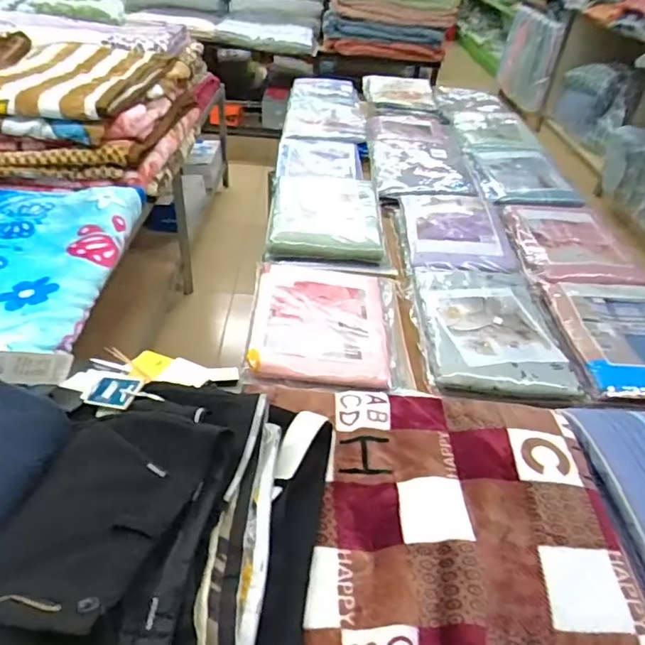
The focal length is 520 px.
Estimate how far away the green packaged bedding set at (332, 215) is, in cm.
139.1
